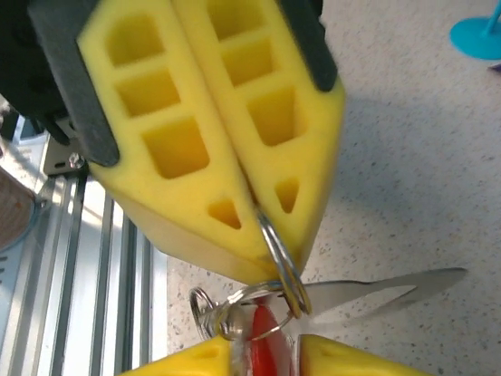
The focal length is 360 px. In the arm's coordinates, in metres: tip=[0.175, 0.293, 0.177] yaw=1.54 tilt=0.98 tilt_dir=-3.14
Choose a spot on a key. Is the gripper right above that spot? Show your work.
Key: at (272, 367)
Spot straight below the gripper: (269, 352)
Gap right in the picture ≈ 0.000 m
Gap up in the picture ≈ -0.004 m
Picture right, in the arm's axes = (cos(yaw), sin(yaw)) = (cos(1.54), sin(1.54)) = (0.031, 1.000)
Picture up, in the arm's axes = (-sin(yaw), cos(yaw)) = (-1.000, 0.031)
Move = gap right * picture right + gap up * picture up = 0.000 * (0.031, 1.000) + (-0.004) * (-1.000, 0.031) = (0.004, 0.000) m
Target = tip + move = (0.175, 0.293) + (0.004, 0.000) = (0.179, 0.293) m
Distance to move = sqrt(0.004^2 + 0.000^2) = 0.004 m
Lined up (within 0.02 m)? 0.004 < 0.02, so yes
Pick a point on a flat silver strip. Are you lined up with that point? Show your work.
Flat silver strip: at (380, 288)
Spot straight below the gripper: (269, 352)
Gap right in the picture ≈ 0.077 m
Gap up in the picture ≈ 0.071 m
Picture right, in the arm's axes = (cos(yaw), sin(yaw)) = (cos(1.54), sin(1.54)) = (0.031, 1.000)
Picture up, in the arm's axes = (-sin(yaw), cos(yaw)) = (-1.000, 0.031)
Move = gap right * picture right + gap up * picture up = 0.077 * (0.031, 1.000) + 0.071 * (-1.000, 0.031) = (-0.069, 0.079) m
Target = tip + move = (0.175, 0.293) + (-0.069, 0.079) = (0.106, 0.372) m
Distance to move = sqrt((-0.069)^2 + 0.079^2) = 0.105 m
Lined up (within 0.02 m)? 0.105 >= 0.02, so no
